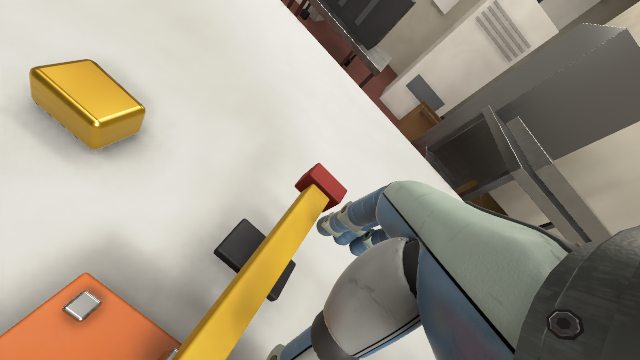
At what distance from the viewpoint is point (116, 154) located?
0.217m

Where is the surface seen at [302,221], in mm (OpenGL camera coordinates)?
(-13, -30, -190)

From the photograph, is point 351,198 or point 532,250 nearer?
point 532,250

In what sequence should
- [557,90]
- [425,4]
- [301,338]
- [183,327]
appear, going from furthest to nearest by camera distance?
[425,4] → [557,90] → [183,327] → [301,338]

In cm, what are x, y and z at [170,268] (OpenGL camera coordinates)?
(-11.6, -6.9, -20.0)

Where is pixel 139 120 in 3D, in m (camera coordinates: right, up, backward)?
(-0.154, 0.051, -0.220)

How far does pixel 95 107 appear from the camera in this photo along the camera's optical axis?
0.191 m

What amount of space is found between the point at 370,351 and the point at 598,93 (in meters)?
2.087

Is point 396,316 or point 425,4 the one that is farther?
point 425,4

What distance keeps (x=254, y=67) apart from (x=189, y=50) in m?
0.101

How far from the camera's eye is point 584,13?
3591 mm

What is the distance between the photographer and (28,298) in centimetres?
14.8

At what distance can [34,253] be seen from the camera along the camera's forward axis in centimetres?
15.9

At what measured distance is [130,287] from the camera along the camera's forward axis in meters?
0.179

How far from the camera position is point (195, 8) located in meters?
0.393

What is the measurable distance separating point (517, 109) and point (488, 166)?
413mm

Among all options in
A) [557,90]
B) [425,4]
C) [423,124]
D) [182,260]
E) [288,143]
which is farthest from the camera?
[425,4]

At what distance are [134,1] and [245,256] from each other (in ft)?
1.152

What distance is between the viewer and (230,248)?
7.53 inches

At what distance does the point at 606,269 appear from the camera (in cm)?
3.6

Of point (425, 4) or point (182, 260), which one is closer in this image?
point (182, 260)

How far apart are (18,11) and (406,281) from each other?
370 millimetres

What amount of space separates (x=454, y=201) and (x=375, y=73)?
1.988 meters
